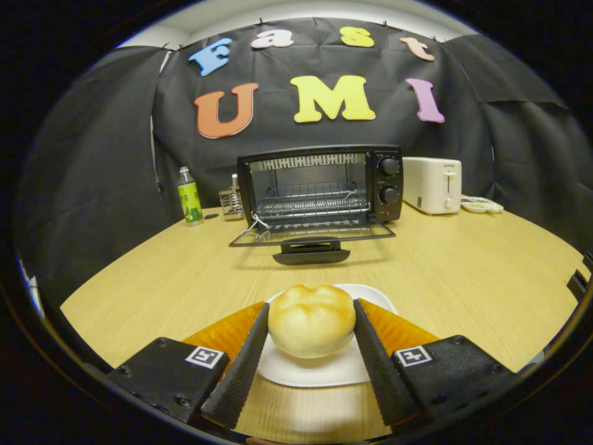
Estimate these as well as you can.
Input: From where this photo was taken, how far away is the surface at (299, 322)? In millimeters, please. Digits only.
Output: 108
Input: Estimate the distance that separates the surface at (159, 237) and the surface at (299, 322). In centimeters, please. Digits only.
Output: 59.9
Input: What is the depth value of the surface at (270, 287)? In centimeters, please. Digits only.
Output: 25.5
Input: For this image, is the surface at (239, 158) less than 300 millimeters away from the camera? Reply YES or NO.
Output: NO
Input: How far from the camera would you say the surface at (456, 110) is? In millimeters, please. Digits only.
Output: 612
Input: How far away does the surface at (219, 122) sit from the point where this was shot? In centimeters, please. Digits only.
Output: 74.3
